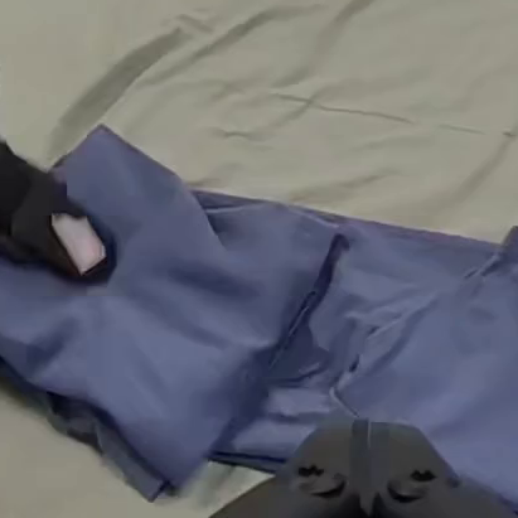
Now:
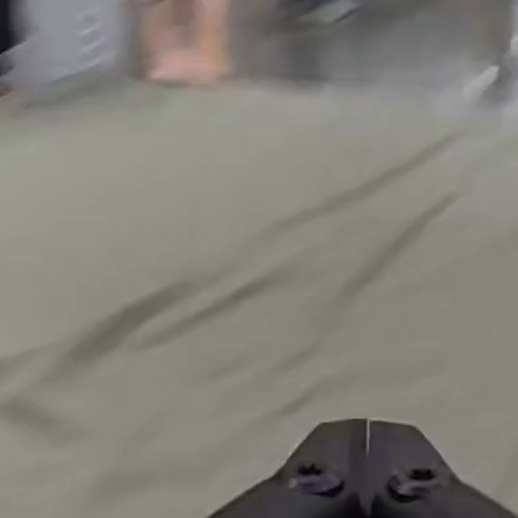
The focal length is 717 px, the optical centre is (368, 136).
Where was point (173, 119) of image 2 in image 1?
out of view
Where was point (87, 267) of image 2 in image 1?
[90, 29]
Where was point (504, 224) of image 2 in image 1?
out of view
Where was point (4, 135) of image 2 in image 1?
out of view
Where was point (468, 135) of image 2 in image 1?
out of view
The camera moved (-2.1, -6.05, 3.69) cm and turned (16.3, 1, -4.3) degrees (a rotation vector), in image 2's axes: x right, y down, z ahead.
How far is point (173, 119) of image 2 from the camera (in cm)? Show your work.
In image 1: out of view, so can't triangulate
Depth by eye ≈ 114.7 cm
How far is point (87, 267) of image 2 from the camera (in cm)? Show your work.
In image 1: (90, 29)
Lens distortion: too large to triangulate
Depth by eye ≈ 66.5 cm
